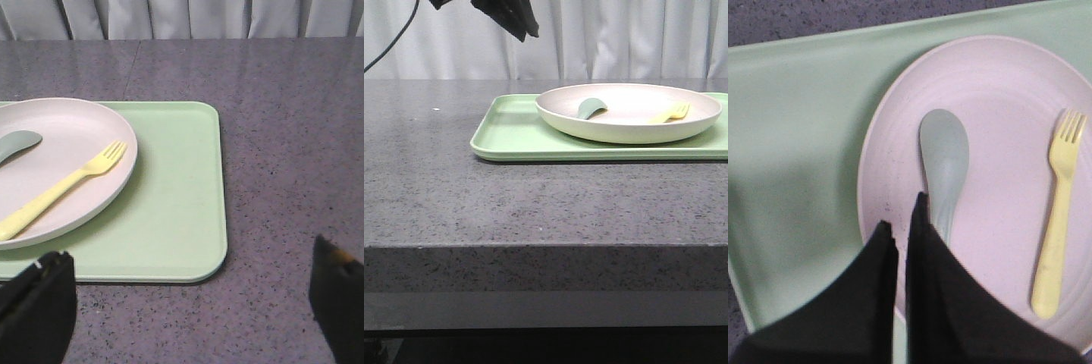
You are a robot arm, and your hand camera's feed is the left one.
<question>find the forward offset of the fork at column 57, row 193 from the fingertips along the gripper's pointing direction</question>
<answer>Approx. 24 cm.</answer>
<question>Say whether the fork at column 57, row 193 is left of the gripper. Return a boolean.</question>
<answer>true</answer>
